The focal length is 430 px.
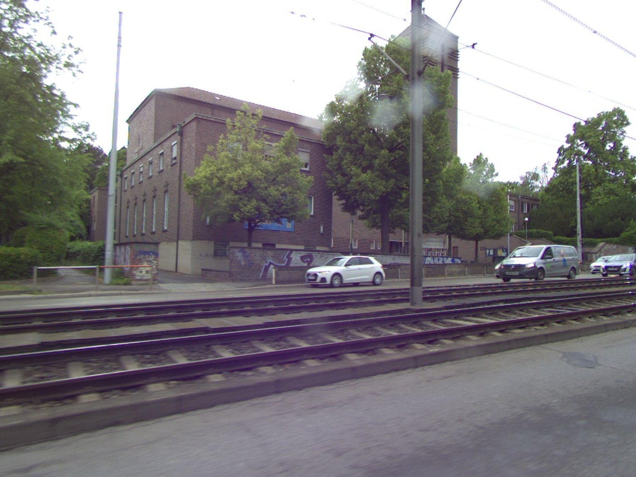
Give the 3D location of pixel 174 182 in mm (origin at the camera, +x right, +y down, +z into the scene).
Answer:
(-9901, -3727, 28546)

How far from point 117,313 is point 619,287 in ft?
55.8

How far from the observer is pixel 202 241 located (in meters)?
26.2

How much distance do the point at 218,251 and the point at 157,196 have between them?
331 inches

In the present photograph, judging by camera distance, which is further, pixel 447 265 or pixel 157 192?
pixel 157 192

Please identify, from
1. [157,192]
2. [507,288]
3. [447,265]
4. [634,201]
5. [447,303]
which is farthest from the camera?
[634,201]

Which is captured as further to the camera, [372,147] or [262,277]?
[372,147]

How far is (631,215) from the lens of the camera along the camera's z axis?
54108 millimetres

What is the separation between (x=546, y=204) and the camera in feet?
203

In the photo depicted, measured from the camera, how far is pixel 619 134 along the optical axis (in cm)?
6414

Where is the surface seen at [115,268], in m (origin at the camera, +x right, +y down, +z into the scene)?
(-9.46, 1.36, 19.16)

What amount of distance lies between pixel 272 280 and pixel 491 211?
108 ft

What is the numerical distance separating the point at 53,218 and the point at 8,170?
287 centimetres

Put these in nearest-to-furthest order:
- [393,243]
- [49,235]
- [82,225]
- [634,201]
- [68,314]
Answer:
[68,314]
[49,235]
[82,225]
[634,201]
[393,243]

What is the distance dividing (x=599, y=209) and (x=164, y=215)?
170 ft

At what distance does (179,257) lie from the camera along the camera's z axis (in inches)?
1061

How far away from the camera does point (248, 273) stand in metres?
21.5

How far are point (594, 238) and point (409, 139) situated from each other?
5344 cm

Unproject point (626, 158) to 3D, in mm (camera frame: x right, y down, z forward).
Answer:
(41386, -10371, 61282)

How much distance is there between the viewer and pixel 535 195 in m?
65.3

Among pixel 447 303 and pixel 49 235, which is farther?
pixel 49 235

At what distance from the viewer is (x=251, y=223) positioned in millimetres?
23404

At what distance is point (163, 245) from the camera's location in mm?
29701
